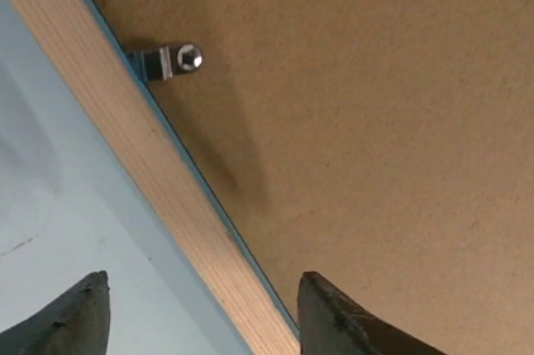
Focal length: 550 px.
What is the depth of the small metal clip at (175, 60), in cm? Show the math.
Real span: about 1.8 cm
Edges: (133, 68), (201, 56)
Span in pixels = sqrt((201 - 133)^2 + (68 - 56)^2) = 69 px
Distance = focal length * real span / span in pixels = 550 * 1.8 / 69 = 14.3 cm
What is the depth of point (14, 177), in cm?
16.2
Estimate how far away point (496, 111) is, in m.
0.154
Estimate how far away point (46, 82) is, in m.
0.150
